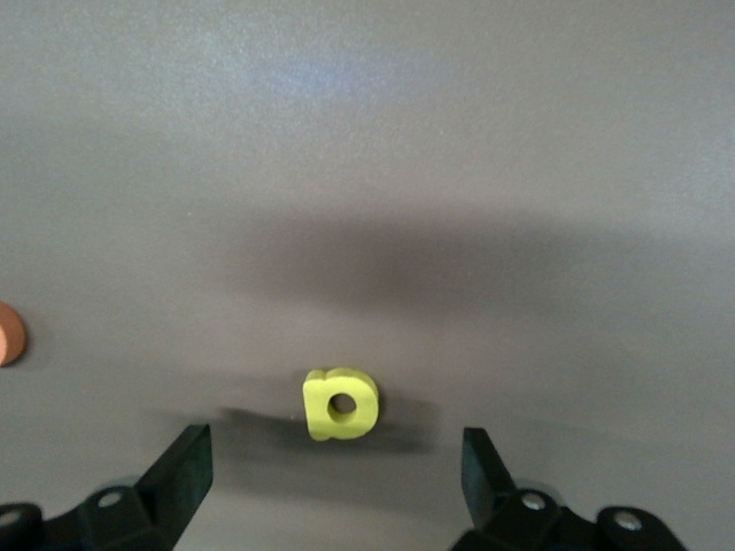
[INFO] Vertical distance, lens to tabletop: 14.7 cm
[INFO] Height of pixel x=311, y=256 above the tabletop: 0.0 cm
